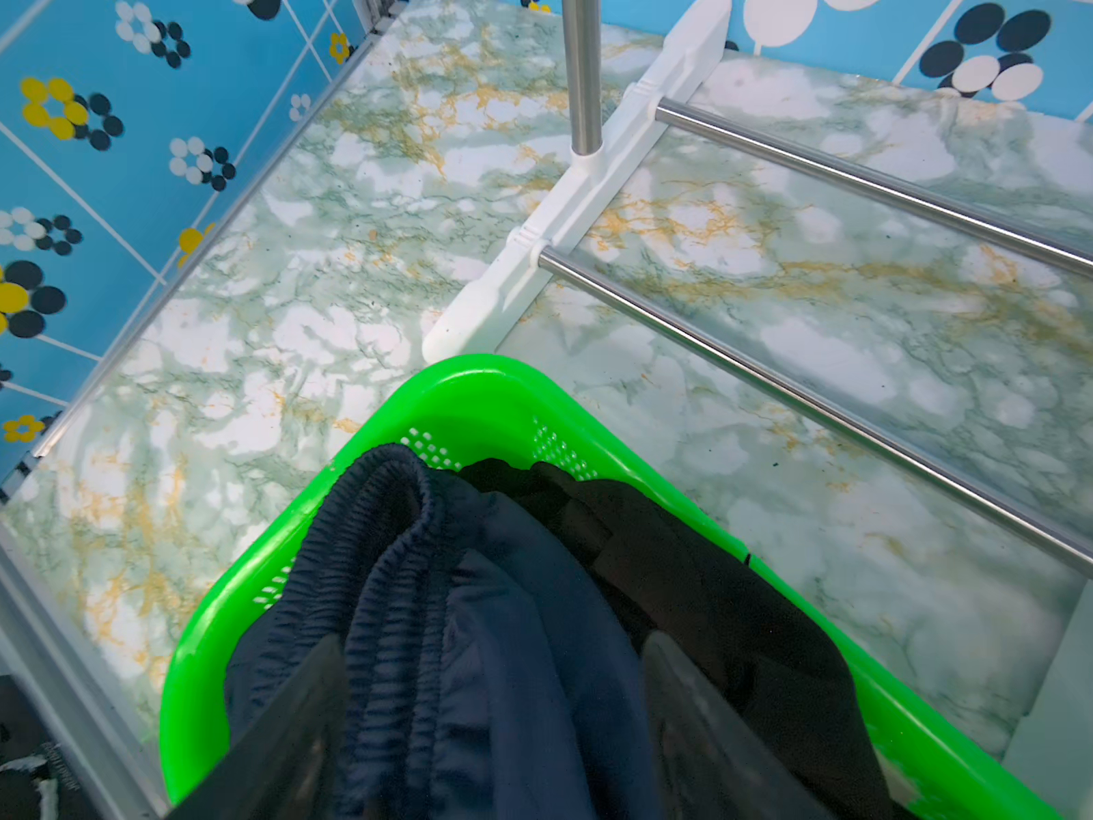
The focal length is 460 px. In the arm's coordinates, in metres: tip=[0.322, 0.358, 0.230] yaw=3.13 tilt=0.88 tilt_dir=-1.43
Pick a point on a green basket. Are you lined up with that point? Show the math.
Green basket: at (479, 408)
Spot straight below the gripper: (521, 640)
Gap right in the image ≈ -0.029 m
Gap up in the image ≈ 0.117 m
Image right, in the arm's axes = (cos(yaw), sin(yaw)) = (cos(3.13), sin(3.13)) = (-1.000, 0.012)
Image up, in the arm's axes = (-sin(yaw), cos(yaw)) = (-0.012, -1.000)
Move = gap right * image right + gap up * image up = -0.029 * (-1.000, 0.012) + 0.117 * (-0.012, -1.000) = (0.028, -0.117) m
Target = tip + move = (0.322, 0.358) + (0.028, -0.117) = (0.350, 0.241) m
Length of the move = sqrt(0.028^2 + (-0.117)^2) = 0.120 m
Lined up (within 0.02 m)? 0.120 >= 0.02, so no
